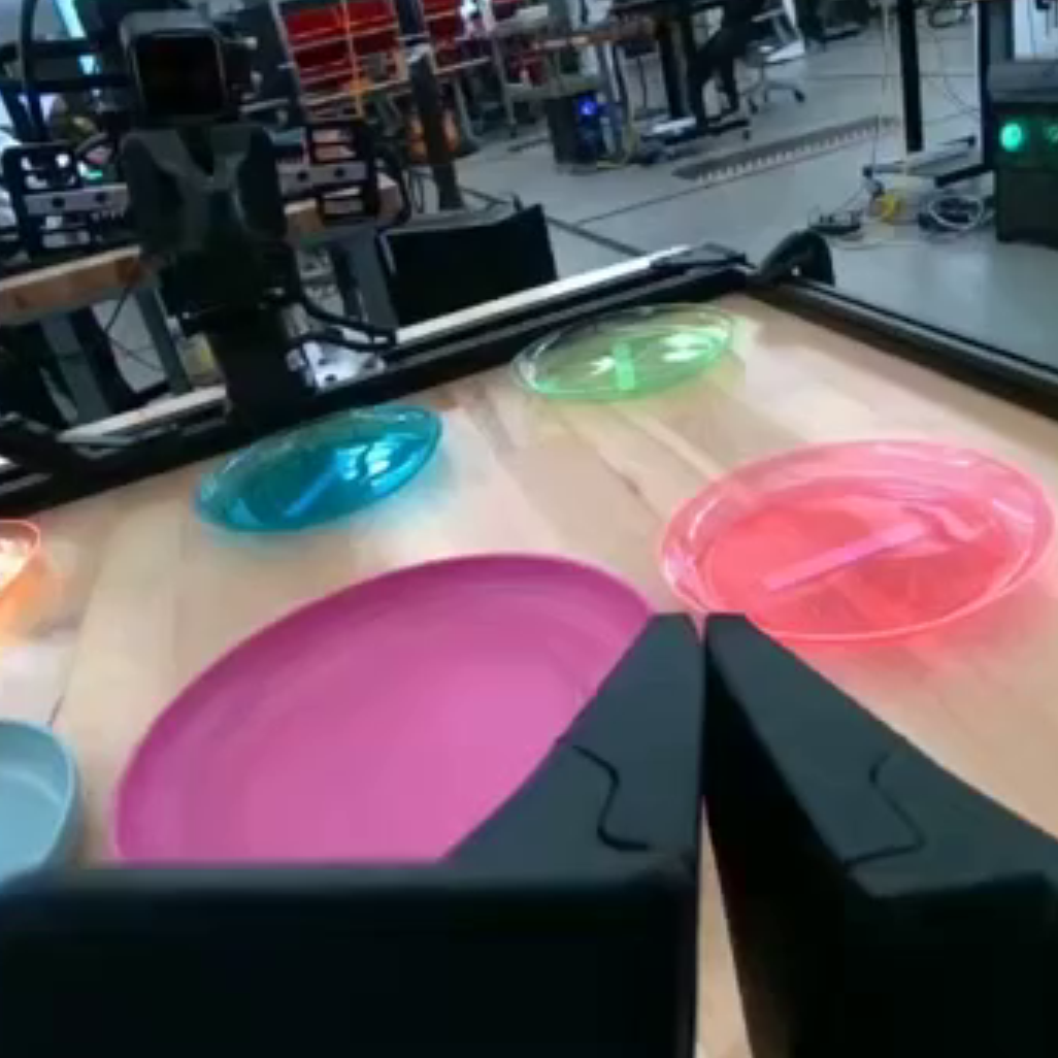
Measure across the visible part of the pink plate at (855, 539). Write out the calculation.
Physical span ~ 15.1 cm
Opposite edges: (662, 553), (1048, 530)
Span in pixels = sqrt((1048 - 662)**2 + (553 - 530)**2) = 387 px
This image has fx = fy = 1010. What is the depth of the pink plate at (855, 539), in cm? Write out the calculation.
Distance from the camera = focal length * physical span / span in pixels = 1010 * 15.1 / 387 = 39.4 cm
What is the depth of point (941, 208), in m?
3.62
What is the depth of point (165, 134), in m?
0.49
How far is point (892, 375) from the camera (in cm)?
56.0
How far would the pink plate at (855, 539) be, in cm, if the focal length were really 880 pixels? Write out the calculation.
Distance from the camera = focal length * physical span / span in pixels = 880 * 15.1 / 387 = 34.3 cm
